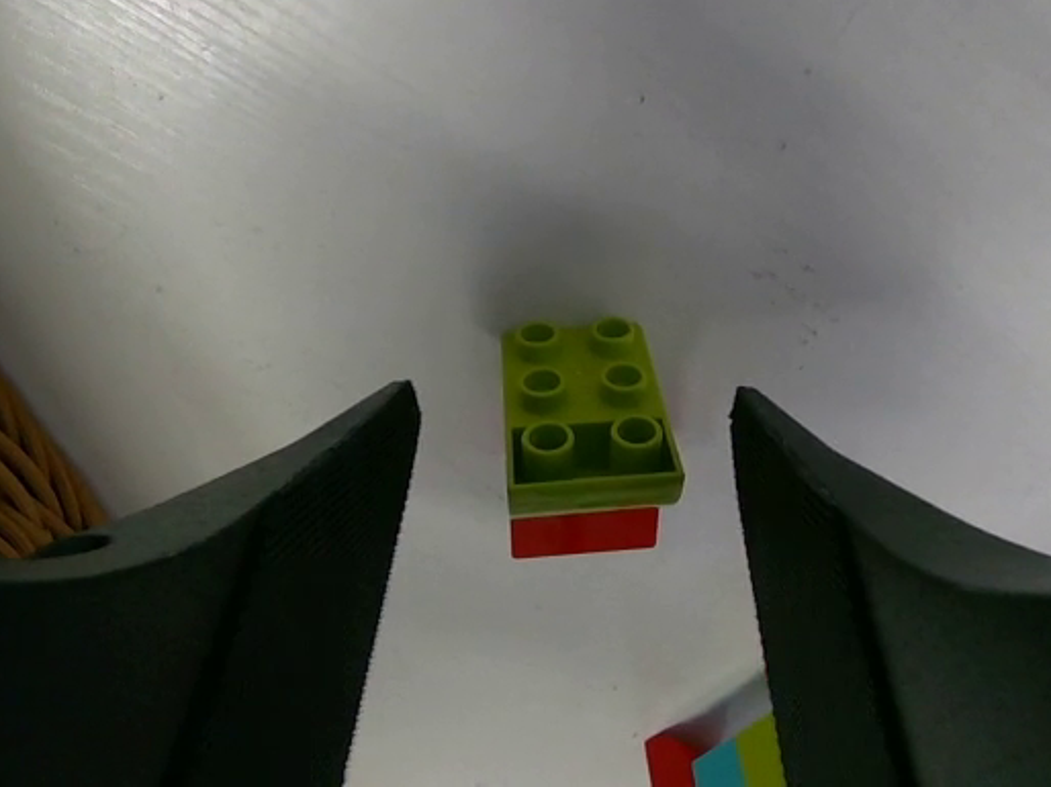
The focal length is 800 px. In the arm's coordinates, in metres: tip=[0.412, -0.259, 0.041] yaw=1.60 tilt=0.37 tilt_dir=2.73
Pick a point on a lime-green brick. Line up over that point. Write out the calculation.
Lime-green brick: pixel (589, 434)
Where the gripper would land: (564, 362)
Offset right in the picture ~ 0.004 m
Offset up in the picture ~ -0.007 m
Picture right, in the arm's axes = (cos(yaw), sin(yaw)) = (cos(1.60), sin(1.60)) = (-0.029, 1.000)
Picture up, in the arm's axes = (-sin(yaw), cos(yaw)) = (-1.000, -0.029)
Move = offset right * picture right + offset up * picture up = 0.004 * (-0.029, 1.000) + (-0.007) * (-1.000, -0.029) = (0.007, 0.004) m
Goal = tip + move = (0.412, -0.259) + (0.007, 0.004) = (0.419, -0.255) m
Length of the move = sqrt(0.007**2 + 0.004**2) = 0.008 m
Lined up before moving (within 0.02 m)? 0.008 < 0.02, so yes
